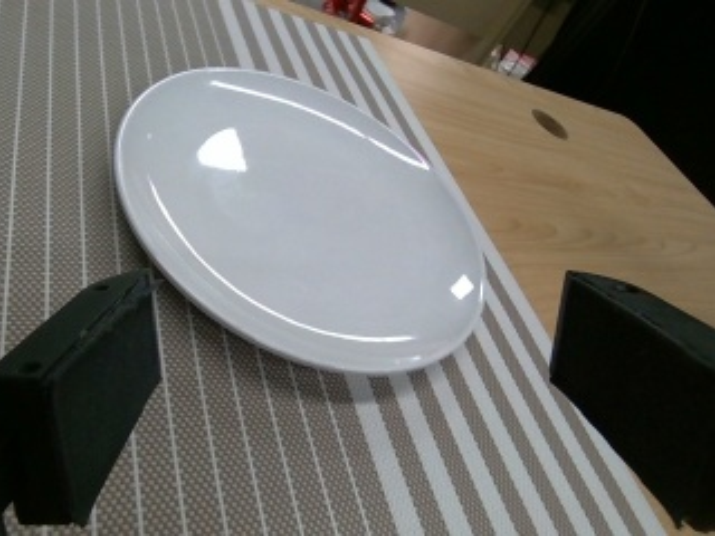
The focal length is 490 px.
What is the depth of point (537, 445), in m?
0.234
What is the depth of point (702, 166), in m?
1.139
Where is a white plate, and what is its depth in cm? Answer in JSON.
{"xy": [300, 222], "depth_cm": 25.7}
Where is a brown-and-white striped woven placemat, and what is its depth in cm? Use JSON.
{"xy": [278, 447], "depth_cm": 17.8}
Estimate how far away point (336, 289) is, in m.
0.238
